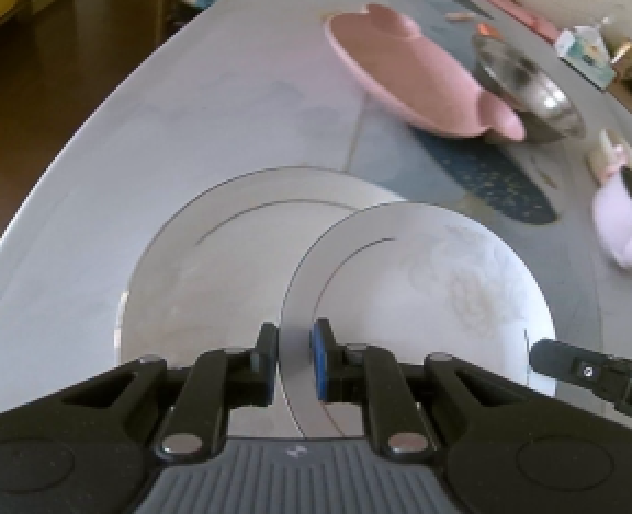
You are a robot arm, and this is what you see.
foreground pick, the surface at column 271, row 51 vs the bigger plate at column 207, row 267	the bigger plate at column 207, row 267
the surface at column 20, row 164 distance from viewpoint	95.1 cm
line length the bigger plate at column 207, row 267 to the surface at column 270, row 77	20.5 cm
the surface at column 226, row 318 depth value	19.1 cm
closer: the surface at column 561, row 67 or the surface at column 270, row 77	the surface at column 270, row 77
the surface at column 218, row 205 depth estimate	19.9 cm
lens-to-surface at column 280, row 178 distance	21.5 cm
